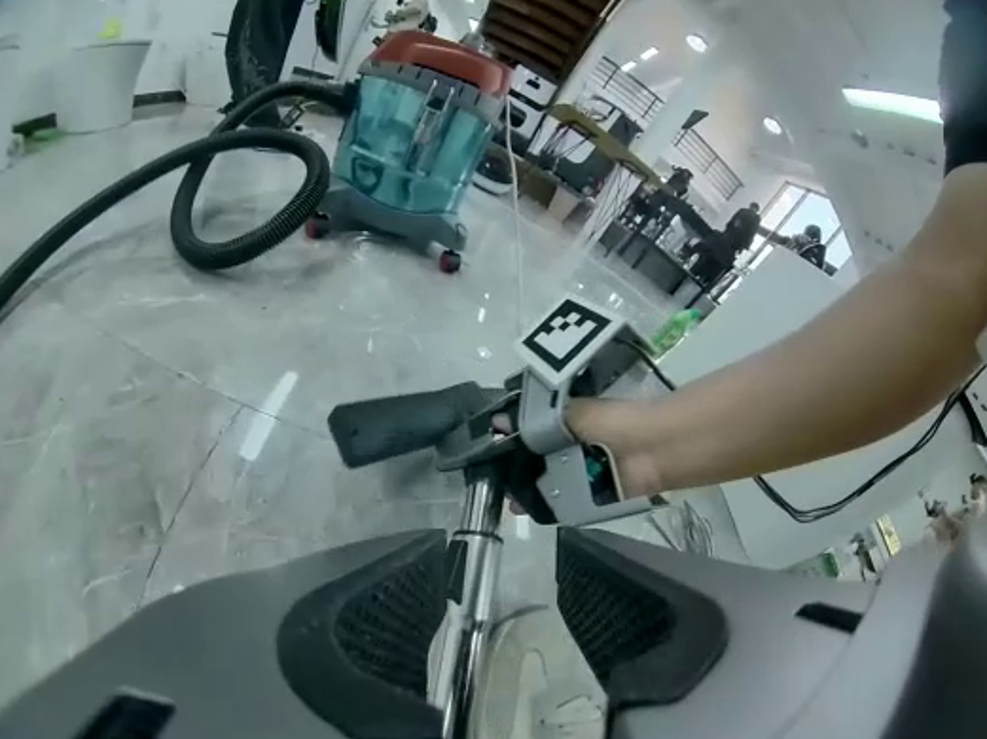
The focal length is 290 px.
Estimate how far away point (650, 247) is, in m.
2.657
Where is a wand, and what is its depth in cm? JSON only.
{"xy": [465, 614], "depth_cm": 19.0}
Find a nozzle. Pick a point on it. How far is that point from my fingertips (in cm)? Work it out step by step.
Where the fingertips would meet: at (521, 527), depth ≈ 11.0 cm
Nozzle: at (400, 421), depth ≈ 21.8 cm
Forward = object depth - fingertip depth = 21.8 - 11.0 = 10.8 cm
Right of the fingertips ≈ -8.7 cm
Down from the fingertips ≈ -3.3 cm
Straight-line distance = √(forward² + right² + down²) = √(10.8² + (-8.7)² + (-3.3)²) = 14.3 cm
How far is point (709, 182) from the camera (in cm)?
280.6
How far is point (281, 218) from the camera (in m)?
0.300
